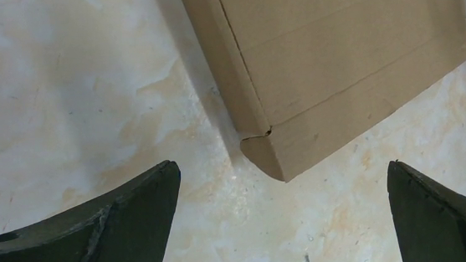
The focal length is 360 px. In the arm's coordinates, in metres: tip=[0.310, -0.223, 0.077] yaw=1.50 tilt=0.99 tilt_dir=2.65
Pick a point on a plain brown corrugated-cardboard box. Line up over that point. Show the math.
Plain brown corrugated-cardboard box: pixel (324, 2)
Going straight down, the gripper lands at: (220, 158)
Offset right in the image: about 0.045 m
Offset up in the image: about 0.085 m
Image right, in the arm's axes = (cos(yaw), sin(yaw)) = (cos(1.50), sin(1.50)) = (0.071, 0.997)
Image up, in the arm's axes = (-sin(yaw), cos(yaw)) = (-0.997, 0.071)
Move = offset right * image right + offset up * image up = 0.045 * (0.071, 0.997) + 0.085 * (-0.997, 0.071) = (-0.082, 0.051) m
Goal = tip + move = (0.310, -0.223) + (-0.082, 0.051) = (0.228, -0.172) m
Length of the move = sqrt((-0.082)^2 + 0.051^2) = 0.097 m
Lined up before the move (within 0.02 m)? 0.097 >= 0.02, so no
